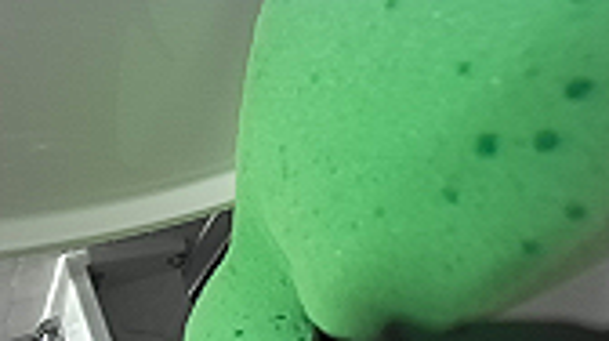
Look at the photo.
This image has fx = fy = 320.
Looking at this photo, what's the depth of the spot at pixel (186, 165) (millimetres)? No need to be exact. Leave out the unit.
170
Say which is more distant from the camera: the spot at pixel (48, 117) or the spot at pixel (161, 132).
spot at pixel (161, 132)
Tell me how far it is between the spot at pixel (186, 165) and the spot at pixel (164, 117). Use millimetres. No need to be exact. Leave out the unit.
28
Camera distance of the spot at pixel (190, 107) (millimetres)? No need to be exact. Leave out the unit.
158
